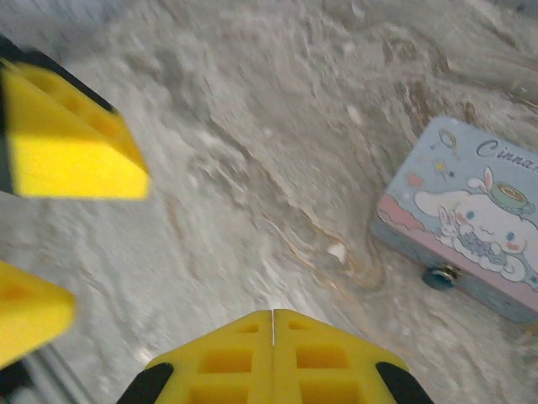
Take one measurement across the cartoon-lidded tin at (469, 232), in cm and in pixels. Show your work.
True span ≈ 14.5 cm
Opposite edges: (447, 286), (509, 143)
Span in pixels = √((509 - 447)² + (286 - 143)²) = 156 px
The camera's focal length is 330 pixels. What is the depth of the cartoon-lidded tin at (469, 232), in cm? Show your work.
Distance = focal length × true span / span in pixels = 330 × 14.5 / 156 = 30.7 cm
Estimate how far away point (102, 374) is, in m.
0.362
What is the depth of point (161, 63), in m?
0.503
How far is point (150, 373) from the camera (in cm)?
6.1
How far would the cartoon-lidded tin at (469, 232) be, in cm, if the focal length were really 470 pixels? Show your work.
Distance = focal length × true span / span in pixels = 470 × 14.5 / 156 = 43.7 cm
